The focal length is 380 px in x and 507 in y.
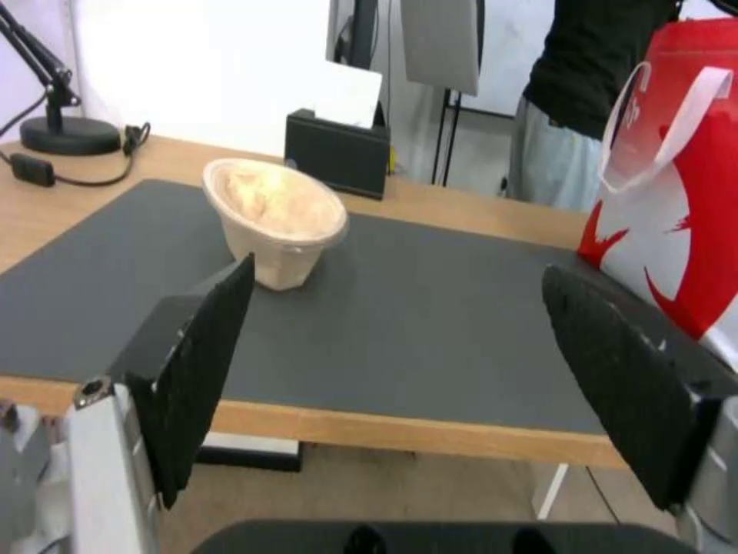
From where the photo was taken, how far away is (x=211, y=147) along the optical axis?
32.01 inches

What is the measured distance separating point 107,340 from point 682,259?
644 millimetres

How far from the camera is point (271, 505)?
1121mm

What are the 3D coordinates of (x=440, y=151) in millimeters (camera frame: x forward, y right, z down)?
(3138, 606, -809)

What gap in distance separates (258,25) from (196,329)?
854 millimetres

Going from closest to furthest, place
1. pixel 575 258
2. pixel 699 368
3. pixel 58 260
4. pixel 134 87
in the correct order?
pixel 699 368, pixel 58 260, pixel 575 258, pixel 134 87

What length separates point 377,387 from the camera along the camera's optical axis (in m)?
0.328

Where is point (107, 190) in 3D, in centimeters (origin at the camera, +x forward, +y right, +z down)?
(52.2, -36.8, -9.5)

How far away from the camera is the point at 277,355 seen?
1.093 feet

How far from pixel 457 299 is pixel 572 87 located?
43.28 inches

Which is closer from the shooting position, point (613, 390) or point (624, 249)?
point (613, 390)

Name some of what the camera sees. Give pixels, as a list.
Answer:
- beige bowl (274, 219)

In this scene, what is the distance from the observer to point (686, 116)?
1.362 feet

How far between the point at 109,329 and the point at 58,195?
11.14 inches

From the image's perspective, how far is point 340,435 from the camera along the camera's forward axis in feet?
1.007

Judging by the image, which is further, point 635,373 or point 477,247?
point 477,247

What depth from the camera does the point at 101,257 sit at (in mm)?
384

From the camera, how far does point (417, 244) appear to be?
587 millimetres
